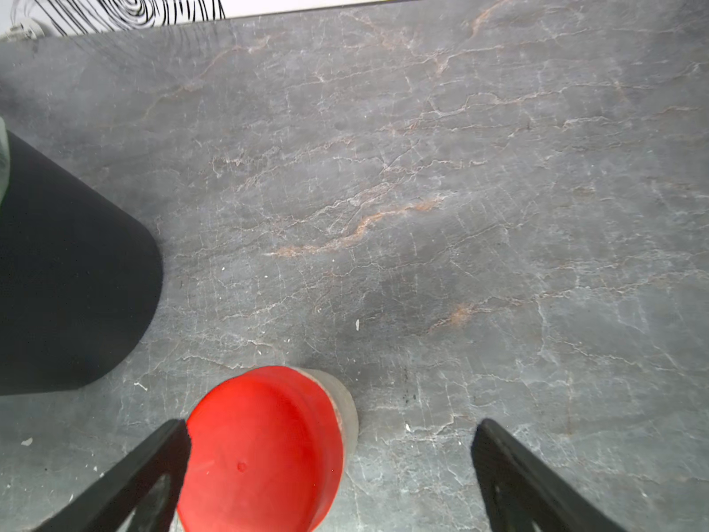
Pixel (402, 366) vs the lid at (260, 451): how much deeper into the scene is the first?
(A) 13 cm
(B) 28 cm
(C) 61 cm
Answer: (A)
I'd like the distance from the camera to pixel (555, 325).
(A) 45 cm
(B) 146 cm
(C) 81 cm
(D) 25 cm
Answer: (D)
depth of pixel (631, 458)
(A) 22 cm
(B) 31 cm
Answer: (A)
What's the depth to pixel (159, 200)?
(A) 32 cm
(B) 69 cm
Answer: (A)
the camera and pixel (345, 44) less than 20 cm apart?
(A) No
(B) Yes
Answer: (A)
